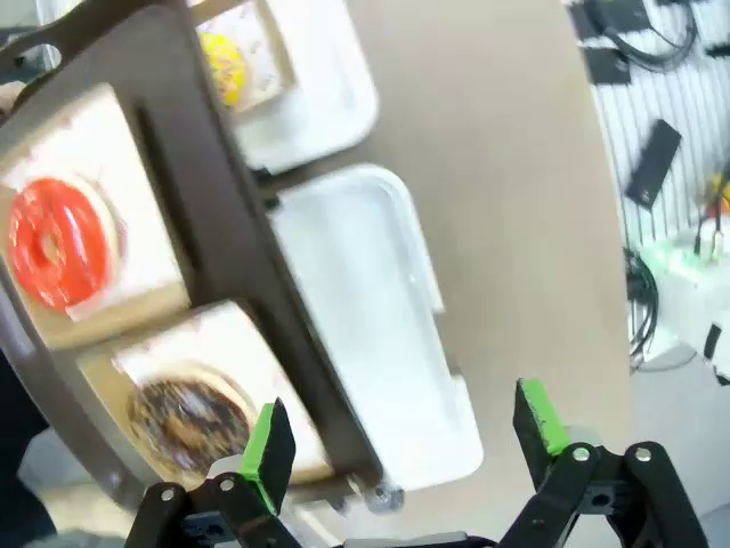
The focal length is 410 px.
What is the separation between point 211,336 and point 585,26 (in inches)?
24.72

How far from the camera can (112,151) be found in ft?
0.623

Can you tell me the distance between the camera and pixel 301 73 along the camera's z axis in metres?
0.381

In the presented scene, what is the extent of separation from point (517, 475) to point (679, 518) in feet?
1.998

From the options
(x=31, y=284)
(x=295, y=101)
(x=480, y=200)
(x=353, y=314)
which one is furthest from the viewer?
(x=353, y=314)

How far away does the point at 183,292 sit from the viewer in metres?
0.216

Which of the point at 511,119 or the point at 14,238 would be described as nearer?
the point at 14,238

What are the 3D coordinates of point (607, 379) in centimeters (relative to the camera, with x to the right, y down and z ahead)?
(35.3, 14.5, 51.7)

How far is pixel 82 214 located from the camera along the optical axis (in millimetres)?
194

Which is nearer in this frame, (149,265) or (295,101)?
(149,265)

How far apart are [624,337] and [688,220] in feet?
0.948

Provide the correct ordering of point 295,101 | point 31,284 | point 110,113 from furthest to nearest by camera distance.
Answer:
1. point 295,101
2. point 31,284
3. point 110,113

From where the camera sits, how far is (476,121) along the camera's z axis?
40.5 cm

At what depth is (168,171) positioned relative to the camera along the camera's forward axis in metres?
0.196

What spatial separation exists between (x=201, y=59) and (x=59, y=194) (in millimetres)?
111

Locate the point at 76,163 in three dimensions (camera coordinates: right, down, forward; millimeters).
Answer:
(-163, -66, 189)

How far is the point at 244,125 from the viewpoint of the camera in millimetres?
394

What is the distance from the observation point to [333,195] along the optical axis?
0.421m

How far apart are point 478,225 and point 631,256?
0.344 meters

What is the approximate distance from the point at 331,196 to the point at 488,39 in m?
0.241

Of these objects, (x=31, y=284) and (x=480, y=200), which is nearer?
(x=31, y=284)

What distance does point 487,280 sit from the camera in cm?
46.8

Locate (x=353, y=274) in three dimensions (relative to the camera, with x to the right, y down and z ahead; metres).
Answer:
(-0.012, -0.006, 0.463)
